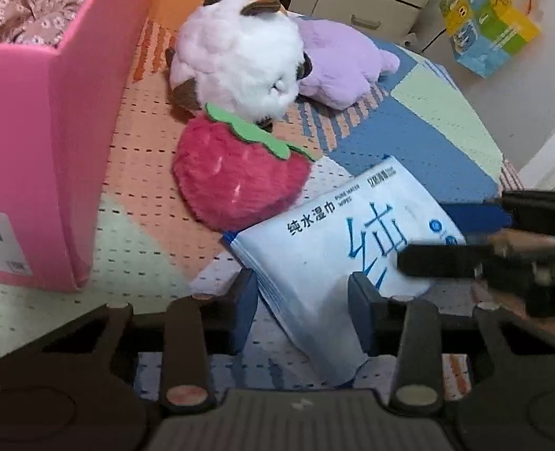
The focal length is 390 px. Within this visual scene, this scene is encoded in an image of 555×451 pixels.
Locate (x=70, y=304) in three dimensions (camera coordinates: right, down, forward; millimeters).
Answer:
(-83, 33, 139)

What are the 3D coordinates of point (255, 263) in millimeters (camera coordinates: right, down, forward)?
(-9, 16, 164)

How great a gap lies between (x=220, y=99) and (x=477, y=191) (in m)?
0.21

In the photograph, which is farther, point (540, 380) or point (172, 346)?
point (172, 346)

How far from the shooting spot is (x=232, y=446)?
0.161 ft

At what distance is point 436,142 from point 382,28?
1006mm

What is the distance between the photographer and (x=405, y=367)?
0.237ft

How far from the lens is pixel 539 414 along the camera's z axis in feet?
0.16

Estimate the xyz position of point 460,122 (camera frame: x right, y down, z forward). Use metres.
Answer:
(0.175, -0.097, 0.338)

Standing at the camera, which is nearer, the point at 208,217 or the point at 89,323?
the point at 89,323

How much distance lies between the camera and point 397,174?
21.0 cm

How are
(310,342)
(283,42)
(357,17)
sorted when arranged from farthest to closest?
(357,17) > (283,42) > (310,342)

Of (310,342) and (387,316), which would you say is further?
(310,342)

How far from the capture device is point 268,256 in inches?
6.42

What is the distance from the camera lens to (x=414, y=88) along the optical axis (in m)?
0.34

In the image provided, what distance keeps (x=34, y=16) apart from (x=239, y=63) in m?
0.13

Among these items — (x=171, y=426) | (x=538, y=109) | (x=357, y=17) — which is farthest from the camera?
(x=357, y=17)

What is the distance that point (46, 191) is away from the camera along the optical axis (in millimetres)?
87

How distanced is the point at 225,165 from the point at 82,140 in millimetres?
70

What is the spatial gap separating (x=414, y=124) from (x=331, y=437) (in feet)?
0.96

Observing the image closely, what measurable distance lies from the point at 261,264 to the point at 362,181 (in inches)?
2.84

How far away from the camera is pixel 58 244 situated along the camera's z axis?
108mm

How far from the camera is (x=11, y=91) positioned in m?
0.06
